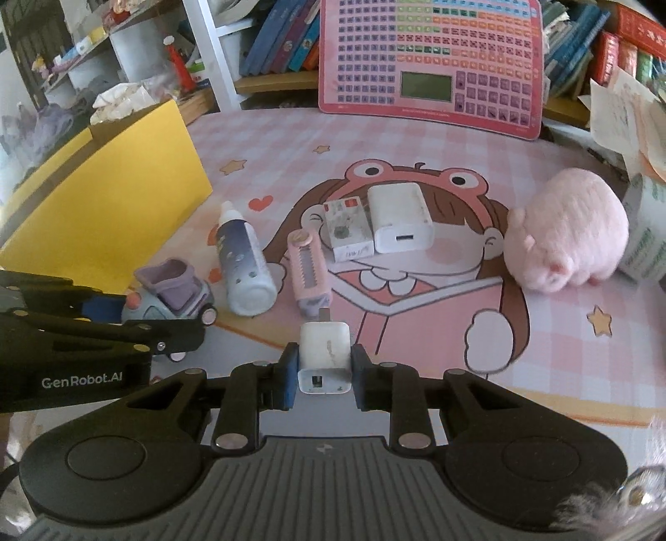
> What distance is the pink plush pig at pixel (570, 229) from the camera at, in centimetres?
About 13.9 centimetres from the camera.
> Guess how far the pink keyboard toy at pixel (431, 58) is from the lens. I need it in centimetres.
Roughly 31.7 centimetres from the viewpoint.
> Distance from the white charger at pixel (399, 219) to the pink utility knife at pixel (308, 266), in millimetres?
I get 72 millimetres.
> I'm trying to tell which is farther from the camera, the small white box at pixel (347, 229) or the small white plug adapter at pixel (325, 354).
The small white box is the more distant one.
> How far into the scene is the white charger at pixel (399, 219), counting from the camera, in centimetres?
The camera is 21.2 centimetres from the white charger at pixel (399, 219).
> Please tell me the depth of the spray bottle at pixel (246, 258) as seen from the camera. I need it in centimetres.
Approximately 20.2 centimetres.
